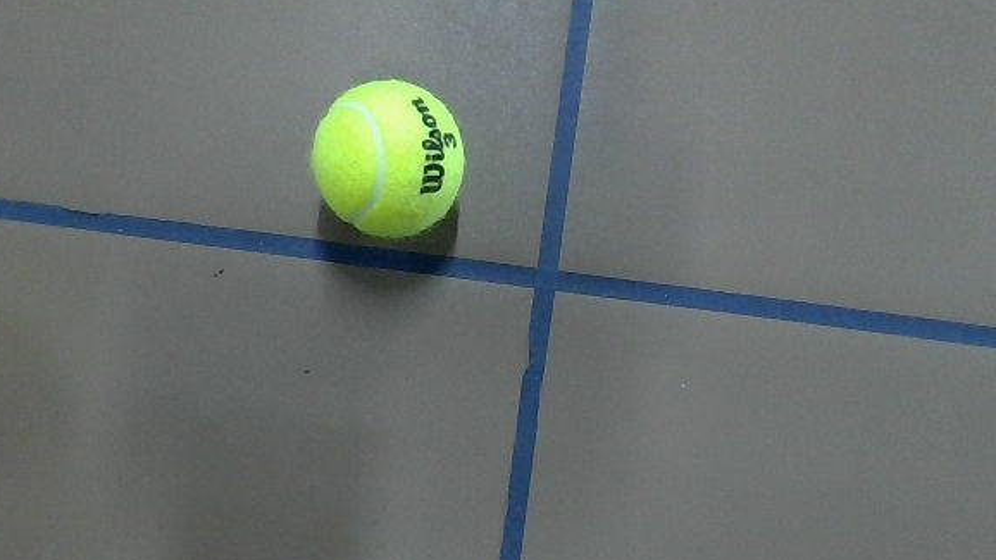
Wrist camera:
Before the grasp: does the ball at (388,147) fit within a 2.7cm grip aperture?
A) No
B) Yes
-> A
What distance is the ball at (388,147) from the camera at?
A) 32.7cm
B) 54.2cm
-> A
